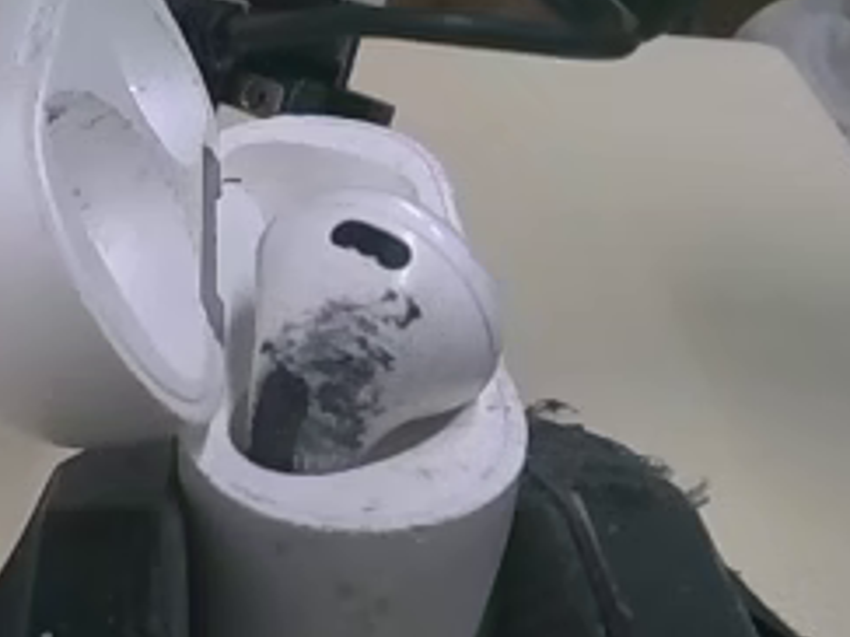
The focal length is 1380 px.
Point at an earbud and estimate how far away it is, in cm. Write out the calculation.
Location: (379, 309)
Endpoints: (372, 455), (380, 192)
Apparent size = √((380 − 372)² + (455 − 192)²) = 263 px
Physical size ≈ 1.5 cm
Depth = focal length × physical size / apparent size = 1380 × 1.5 / 263 = 7.9 cm
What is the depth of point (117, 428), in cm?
7.8
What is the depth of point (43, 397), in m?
0.078
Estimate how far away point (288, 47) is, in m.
0.278
